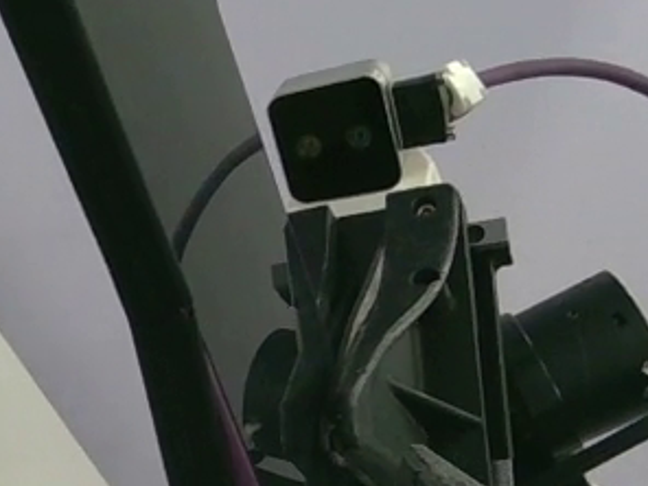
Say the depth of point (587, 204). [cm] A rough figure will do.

82 cm or so.

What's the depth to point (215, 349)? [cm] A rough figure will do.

The depth is 17 cm.

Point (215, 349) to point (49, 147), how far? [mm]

Just about 706 mm.

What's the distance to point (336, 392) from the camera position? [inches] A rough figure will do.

9 in from the camera.

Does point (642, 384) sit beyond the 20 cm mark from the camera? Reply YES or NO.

YES

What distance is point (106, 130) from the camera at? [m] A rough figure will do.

0.15 m, roughly.

